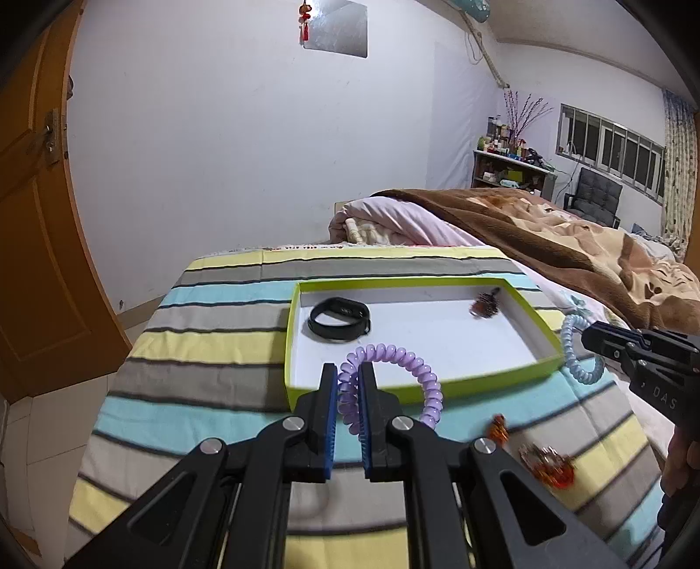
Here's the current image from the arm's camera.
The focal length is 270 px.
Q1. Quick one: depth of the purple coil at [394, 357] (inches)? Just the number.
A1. 5.2

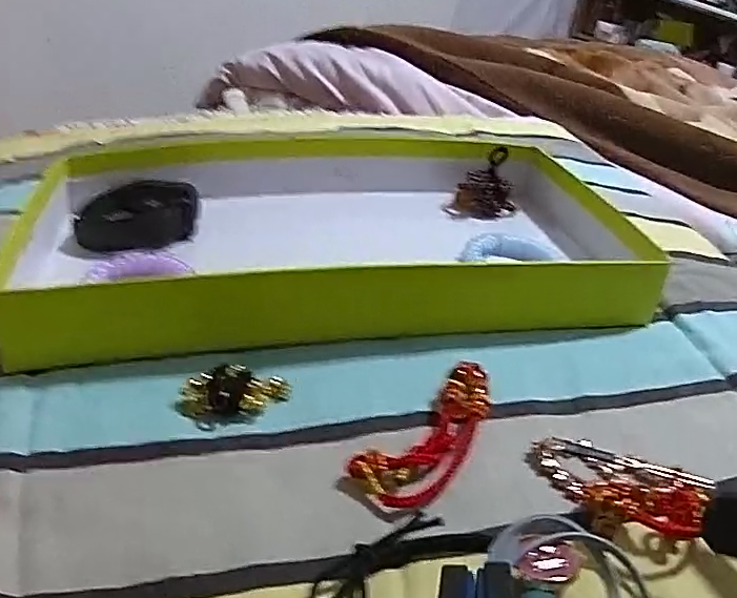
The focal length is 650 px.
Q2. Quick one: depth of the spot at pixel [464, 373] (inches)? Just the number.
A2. 8.6

